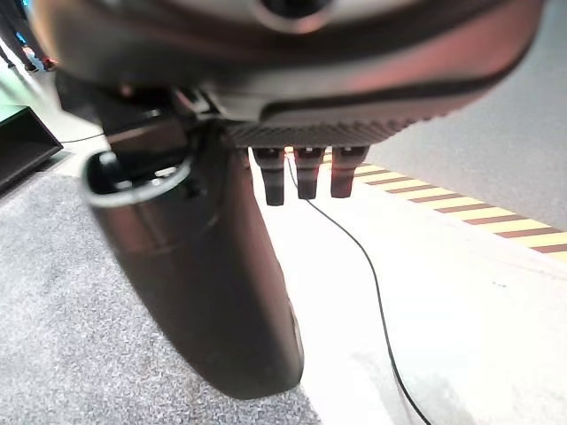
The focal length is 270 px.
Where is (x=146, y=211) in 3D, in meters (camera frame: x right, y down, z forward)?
(-0.025, -0.002, 0.049)

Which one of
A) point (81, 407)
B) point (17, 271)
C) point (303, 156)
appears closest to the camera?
point (303, 156)

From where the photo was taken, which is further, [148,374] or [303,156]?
[148,374]

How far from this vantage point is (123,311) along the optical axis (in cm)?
54.8

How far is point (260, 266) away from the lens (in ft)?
0.233

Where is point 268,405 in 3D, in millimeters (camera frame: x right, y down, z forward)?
(-19, 256, 367)

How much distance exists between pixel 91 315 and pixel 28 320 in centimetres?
17.4

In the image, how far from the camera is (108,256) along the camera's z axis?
0.684 m

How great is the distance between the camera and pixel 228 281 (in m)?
0.063

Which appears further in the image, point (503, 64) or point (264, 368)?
point (264, 368)

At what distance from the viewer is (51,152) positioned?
109.6cm

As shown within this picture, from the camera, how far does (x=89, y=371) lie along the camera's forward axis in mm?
470

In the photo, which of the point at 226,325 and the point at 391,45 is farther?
the point at 226,325

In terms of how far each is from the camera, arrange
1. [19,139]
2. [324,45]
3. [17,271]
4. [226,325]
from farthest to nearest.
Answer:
[19,139] > [17,271] > [226,325] > [324,45]

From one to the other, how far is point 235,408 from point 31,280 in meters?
0.674

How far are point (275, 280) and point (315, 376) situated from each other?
0.366 meters

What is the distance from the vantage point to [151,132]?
4.9 centimetres

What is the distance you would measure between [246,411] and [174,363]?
151 mm

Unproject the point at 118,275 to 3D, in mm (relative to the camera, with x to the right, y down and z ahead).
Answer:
(-383, 130, 625)

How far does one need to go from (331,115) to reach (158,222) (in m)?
0.041

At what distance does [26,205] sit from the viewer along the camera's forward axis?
1003 mm

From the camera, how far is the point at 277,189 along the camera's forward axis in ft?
0.497

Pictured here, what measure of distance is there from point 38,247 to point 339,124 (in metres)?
1.046
